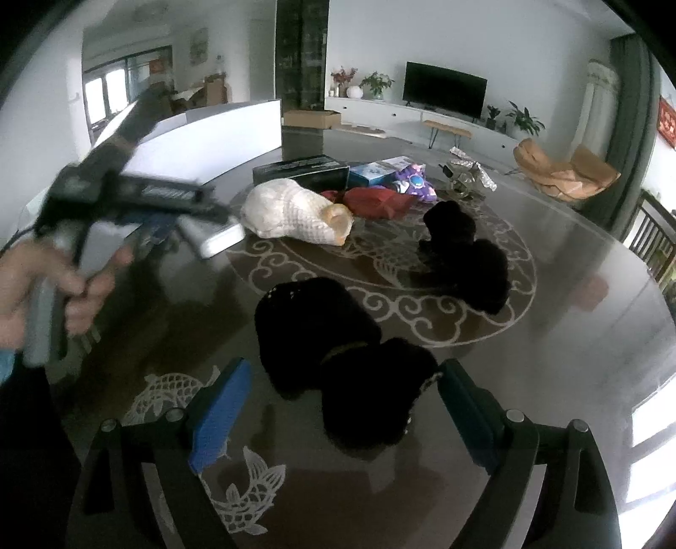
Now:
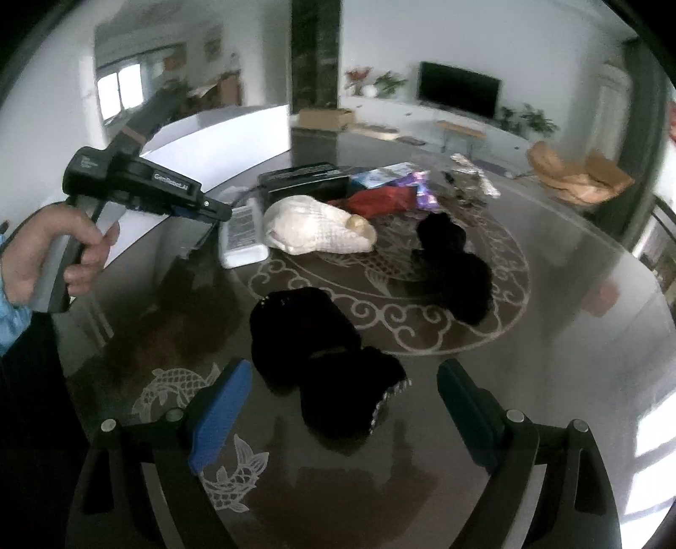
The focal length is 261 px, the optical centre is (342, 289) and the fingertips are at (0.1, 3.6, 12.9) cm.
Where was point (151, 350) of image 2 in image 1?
[143, 354]
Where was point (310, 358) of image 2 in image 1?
[327, 356]
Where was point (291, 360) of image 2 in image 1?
[303, 358]
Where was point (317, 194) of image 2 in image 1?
[314, 185]
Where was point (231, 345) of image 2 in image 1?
[230, 344]
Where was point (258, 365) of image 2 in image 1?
[266, 366]
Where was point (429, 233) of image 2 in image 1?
[437, 224]
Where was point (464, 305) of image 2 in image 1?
[482, 293]
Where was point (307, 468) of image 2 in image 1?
[325, 478]
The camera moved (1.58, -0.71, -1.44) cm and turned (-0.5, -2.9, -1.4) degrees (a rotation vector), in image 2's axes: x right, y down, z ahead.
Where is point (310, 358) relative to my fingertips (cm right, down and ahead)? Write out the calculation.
In image 1: (327, 356)
Lens distortion: small
Without the rotation = (327, 356) rotated by (0.5, 2.9, 1.4) degrees = (339, 353)
Parallax in x = 339 - 310 = 29 px
Pixels from centre = 339 - 342 = -3 px
Depth = (focal length × move right - pixels from centre × move ahead) / parallax = (261 × 1.58 - (-3) × (-1.44)) / 29 = (412.38 - 4.32) / 29 = 408.06 / 29 = 14.1 cm
Right of the camera ≈ -1.8 cm
Down from the camera ≈ 3.9 cm
From the fingertips = (right, down, depth) - fingertips = (-1.8, 3.9, 14.1) - (0.1, 3.6, 12.9) = (-1.9, 0.3, 1.2) cm
Between the fingers? maybe
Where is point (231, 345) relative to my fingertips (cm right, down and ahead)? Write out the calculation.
In image 1: (230, 344)
Lens distortion: too large to triangulate
Depth by eye ≈ 16.3 cm
Right of the camera ≈ -7.5 cm
Down from the camera ≈ 3.8 cm
From the fingertips = (right, down, depth) - fingertips = (-7.5, 3.8, 16.3) - (0.1, 3.6, 12.9) = (-7.6, 0.2, 3.4) cm
Between the fingers? no
